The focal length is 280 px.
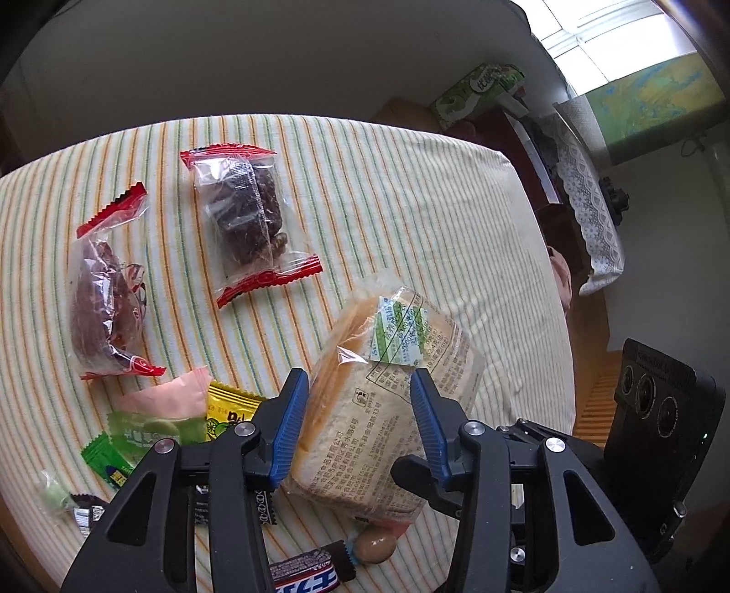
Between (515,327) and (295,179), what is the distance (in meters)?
0.242

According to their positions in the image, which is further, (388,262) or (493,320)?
(493,320)

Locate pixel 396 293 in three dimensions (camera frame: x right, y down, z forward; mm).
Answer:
(18, -5, 137)

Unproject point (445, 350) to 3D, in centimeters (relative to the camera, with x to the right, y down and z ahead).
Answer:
(4.6, 2.5, 14.3)

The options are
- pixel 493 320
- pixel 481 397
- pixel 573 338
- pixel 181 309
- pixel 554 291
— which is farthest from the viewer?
pixel 573 338

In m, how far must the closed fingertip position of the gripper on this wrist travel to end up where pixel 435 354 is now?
0.041

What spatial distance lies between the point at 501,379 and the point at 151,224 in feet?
0.939

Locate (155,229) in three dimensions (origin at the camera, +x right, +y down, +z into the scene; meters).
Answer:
(-0.103, -0.038, 0.111)

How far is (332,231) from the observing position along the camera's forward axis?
0.538ft

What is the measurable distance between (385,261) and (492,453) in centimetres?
13.6

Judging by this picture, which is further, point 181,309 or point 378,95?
point 378,95

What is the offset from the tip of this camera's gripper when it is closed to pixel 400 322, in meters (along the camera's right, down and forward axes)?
(0.020, -0.026, 0.002)

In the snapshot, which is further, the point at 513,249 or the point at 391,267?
the point at 513,249

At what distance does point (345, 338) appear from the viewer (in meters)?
0.124

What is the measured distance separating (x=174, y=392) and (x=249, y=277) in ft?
0.218

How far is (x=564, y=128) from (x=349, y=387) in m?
1.241

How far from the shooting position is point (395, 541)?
13.0 centimetres

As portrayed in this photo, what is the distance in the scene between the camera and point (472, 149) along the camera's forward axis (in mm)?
266

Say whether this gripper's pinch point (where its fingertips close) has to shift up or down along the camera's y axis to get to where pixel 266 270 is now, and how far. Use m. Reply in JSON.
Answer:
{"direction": "up", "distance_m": 0.051}

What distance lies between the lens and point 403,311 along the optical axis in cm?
13.5

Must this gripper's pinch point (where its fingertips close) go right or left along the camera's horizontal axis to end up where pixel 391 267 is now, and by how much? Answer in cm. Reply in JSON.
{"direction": "right", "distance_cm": 2.1}

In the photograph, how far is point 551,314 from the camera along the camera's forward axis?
0.304 metres

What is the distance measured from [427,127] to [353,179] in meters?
0.663

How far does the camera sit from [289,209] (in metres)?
0.150

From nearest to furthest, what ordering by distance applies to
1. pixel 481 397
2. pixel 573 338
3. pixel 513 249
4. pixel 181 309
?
pixel 181 309 → pixel 481 397 → pixel 513 249 → pixel 573 338

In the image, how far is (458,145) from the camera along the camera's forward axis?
0.254m

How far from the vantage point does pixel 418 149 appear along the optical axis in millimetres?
220
